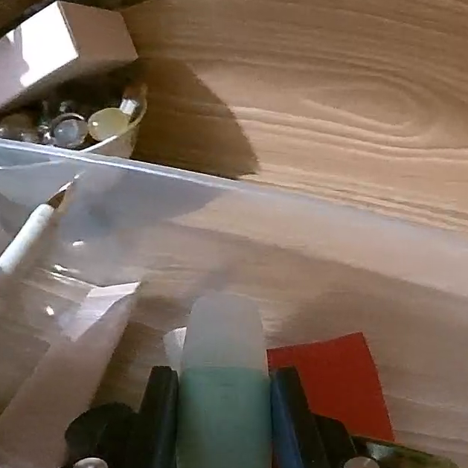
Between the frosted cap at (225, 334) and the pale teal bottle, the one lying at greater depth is the frosted cap.
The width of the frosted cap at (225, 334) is 0.02 m.
